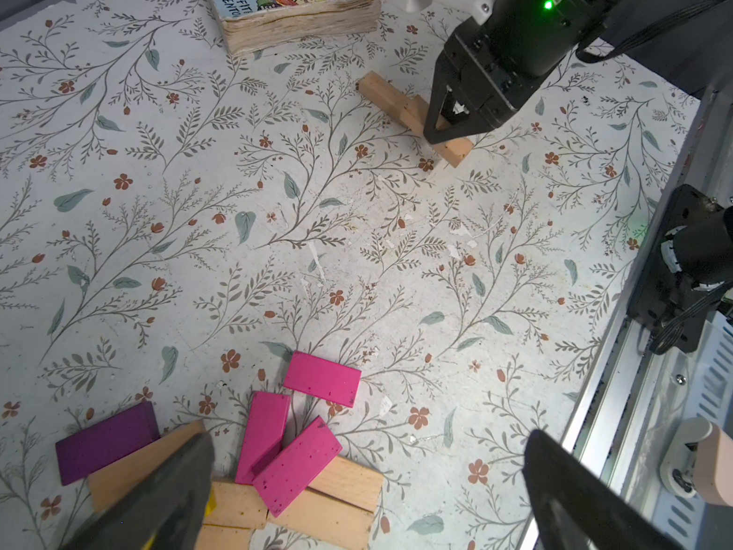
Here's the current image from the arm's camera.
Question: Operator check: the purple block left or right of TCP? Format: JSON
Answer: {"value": "left"}

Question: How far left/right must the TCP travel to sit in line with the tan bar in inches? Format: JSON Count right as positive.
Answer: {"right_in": -6.3}

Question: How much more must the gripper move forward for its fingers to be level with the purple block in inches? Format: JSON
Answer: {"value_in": 3.5}

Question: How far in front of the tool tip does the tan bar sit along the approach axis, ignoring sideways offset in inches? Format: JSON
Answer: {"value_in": 3.2}

